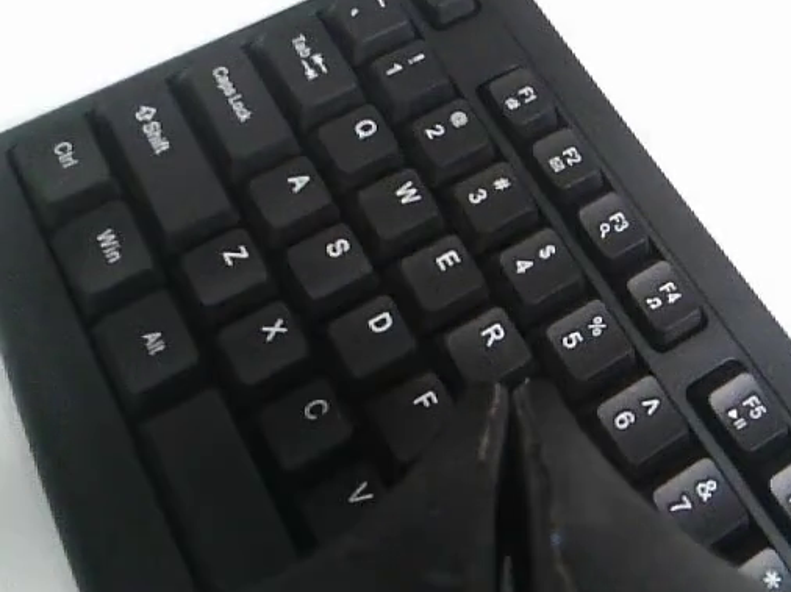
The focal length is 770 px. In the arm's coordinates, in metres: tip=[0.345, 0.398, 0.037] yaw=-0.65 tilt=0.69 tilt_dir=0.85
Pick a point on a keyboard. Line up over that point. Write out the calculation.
Keyboard: at (372, 203)
Going straight down, the gripper lands at: (493, 489)
Error right in the image ≈ -0.028 m
Error up in the image ≈ 0.059 m
Image right, in the arm's axes = (cos(yaw), sin(yaw)) = (cos(-0.65), sin(-0.65)) = (0.796, -0.605)
Image up, in the arm's axes = (-sin(yaw), cos(yaw)) = (0.605, 0.796)
Move = error right · image right + error up · image up = -0.028 · (0.796, -0.605) + 0.059 · (0.605, 0.796) = (0.013, 0.064) m
Goal = tip + move = (0.345, 0.398) + (0.013, 0.064) = (0.358, 0.462) m
Length of the move = √(0.013² + 0.064²) = 0.065 m
Lined up before the move (within 0.02 m)? 0.065 ≥ 0.02, so no
